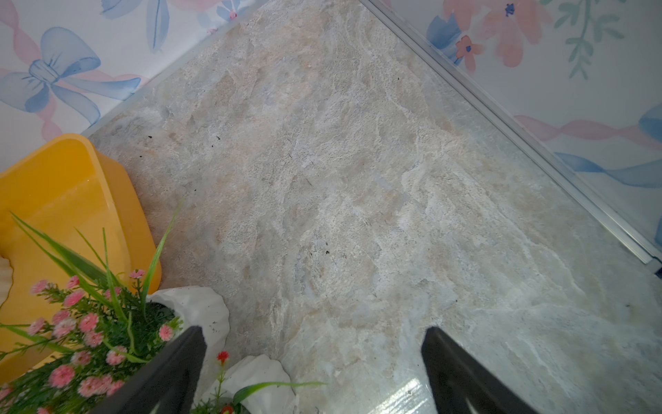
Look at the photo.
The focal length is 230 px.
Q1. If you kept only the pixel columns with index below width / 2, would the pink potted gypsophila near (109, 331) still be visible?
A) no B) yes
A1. B) yes

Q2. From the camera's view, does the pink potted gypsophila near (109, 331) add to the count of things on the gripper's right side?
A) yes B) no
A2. B) no

